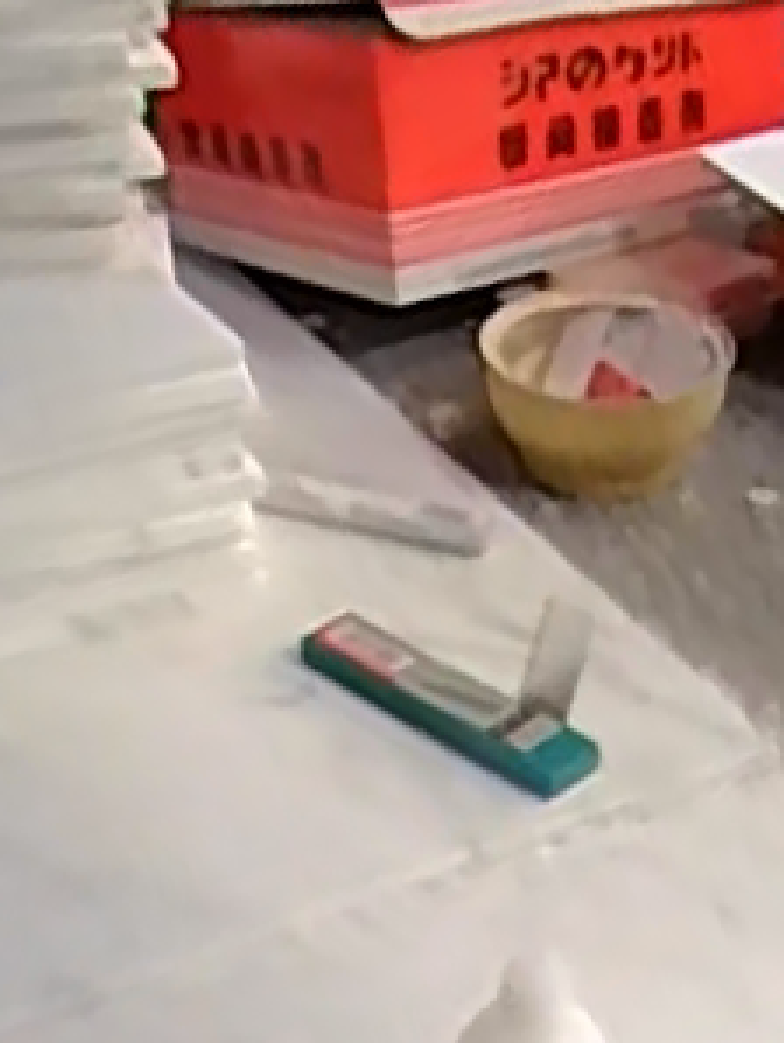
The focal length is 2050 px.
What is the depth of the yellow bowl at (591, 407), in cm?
83.0
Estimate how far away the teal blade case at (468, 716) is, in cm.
66.2
